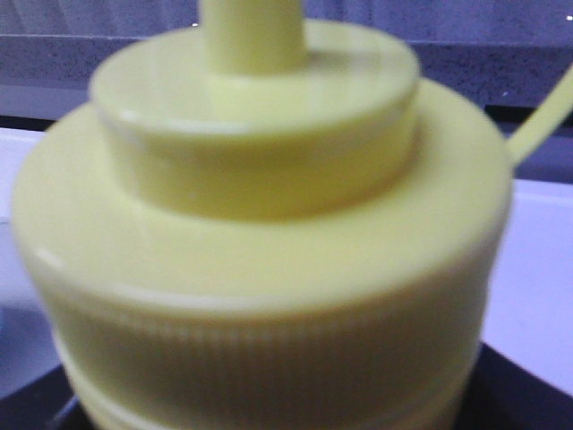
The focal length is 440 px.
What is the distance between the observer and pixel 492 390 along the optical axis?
62mm

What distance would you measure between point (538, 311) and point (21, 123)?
19.31 inches

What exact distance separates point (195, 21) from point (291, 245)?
1.207ft

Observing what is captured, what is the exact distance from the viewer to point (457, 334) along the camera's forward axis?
60mm

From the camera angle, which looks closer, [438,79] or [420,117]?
[420,117]

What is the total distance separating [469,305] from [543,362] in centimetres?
18.3

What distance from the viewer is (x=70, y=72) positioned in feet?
1.268

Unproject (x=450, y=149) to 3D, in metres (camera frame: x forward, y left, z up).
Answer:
(0.069, -0.026, 0.009)

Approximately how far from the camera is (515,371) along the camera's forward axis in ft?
0.214

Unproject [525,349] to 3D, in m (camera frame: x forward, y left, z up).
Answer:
(0.216, -0.117, -0.070)

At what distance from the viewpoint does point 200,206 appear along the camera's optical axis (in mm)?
52

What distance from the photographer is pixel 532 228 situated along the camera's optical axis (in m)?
0.280

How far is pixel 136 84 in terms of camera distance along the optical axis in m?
0.057

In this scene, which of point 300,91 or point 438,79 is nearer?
point 300,91

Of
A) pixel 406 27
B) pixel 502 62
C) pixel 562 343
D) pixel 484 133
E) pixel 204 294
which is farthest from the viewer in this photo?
pixel 406 27

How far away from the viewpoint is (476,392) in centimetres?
6.3

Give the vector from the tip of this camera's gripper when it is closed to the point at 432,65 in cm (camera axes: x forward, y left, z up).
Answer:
(17.1, -9.4, 12.2)

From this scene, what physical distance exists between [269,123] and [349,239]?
0.054 ft

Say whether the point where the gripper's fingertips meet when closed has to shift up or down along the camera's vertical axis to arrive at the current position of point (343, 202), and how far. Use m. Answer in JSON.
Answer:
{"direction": "up", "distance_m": 0.032}

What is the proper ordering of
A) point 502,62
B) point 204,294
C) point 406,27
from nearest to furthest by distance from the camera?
point 204,294 → point 502,62 → point 406,27

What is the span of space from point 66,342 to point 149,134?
2.6cm

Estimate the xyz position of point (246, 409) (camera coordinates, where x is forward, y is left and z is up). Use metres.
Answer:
(0.050, 0.004, -0.023)

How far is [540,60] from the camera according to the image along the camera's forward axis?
10.45 inches

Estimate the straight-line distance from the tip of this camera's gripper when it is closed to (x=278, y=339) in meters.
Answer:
0.075

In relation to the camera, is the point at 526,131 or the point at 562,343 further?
the point at 562,343

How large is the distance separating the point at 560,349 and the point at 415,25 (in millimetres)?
221

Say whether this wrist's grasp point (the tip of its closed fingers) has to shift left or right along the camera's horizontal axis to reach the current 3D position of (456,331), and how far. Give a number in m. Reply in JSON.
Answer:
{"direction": "right", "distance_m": 0.020}
